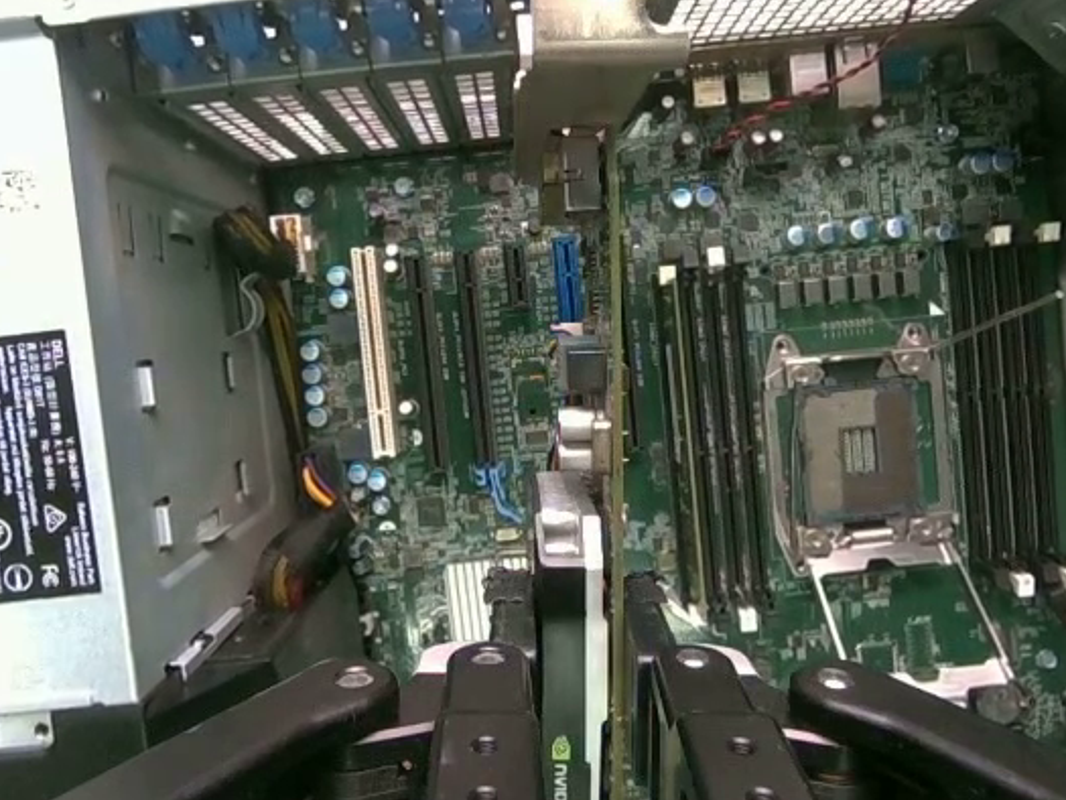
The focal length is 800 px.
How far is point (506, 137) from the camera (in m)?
0.325
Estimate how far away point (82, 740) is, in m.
0.196
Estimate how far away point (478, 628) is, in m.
0.338
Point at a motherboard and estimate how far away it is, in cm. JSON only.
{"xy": [843, 366], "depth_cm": 33.6}
